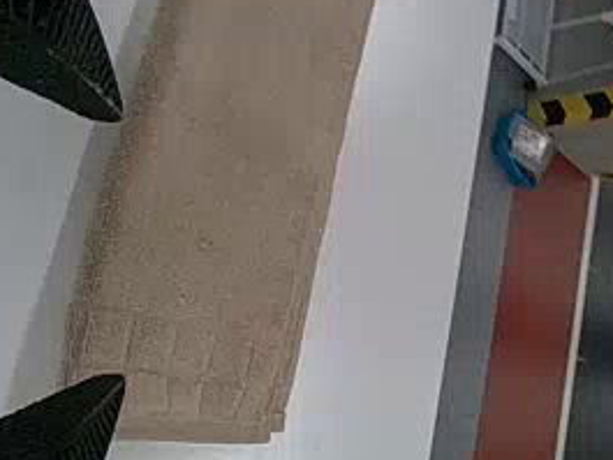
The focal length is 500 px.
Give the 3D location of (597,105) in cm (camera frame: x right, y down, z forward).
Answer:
(120.5, -51.7, 204.1)

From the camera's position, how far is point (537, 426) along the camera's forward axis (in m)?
2.460

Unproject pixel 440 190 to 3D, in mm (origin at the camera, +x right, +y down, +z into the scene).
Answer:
(135, -39, 502)

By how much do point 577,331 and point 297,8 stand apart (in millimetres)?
2894

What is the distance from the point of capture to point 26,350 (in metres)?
0.276

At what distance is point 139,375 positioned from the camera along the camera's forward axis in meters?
0.296

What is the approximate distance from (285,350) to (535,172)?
2005mm

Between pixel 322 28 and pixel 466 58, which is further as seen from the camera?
pixel 466 58

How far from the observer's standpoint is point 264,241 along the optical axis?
1.173 feet

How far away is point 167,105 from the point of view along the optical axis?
310mm

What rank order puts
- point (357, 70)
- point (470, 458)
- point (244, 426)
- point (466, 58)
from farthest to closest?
point (470, 458), point (466, 58), point (357, 70), point (244, 426)

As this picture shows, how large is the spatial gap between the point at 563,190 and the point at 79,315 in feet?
8.990

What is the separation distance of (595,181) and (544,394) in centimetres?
125.5

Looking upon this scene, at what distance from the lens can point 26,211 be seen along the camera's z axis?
28.4 cm

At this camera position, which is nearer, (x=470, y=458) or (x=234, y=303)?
(x=234, y=303)

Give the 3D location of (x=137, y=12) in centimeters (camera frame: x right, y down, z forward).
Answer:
(-10.6, -13.7, 32.2)

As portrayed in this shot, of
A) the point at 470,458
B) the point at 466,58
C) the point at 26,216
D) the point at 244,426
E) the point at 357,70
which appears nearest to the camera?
the point at 26,216

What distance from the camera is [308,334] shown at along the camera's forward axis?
0.395 metres

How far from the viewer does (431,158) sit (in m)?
0.493

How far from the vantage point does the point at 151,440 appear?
1.010 feet

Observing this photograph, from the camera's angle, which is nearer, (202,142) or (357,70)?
(202,142)

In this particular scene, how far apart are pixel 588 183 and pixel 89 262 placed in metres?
3.071

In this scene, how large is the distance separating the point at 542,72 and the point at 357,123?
2.102 meters
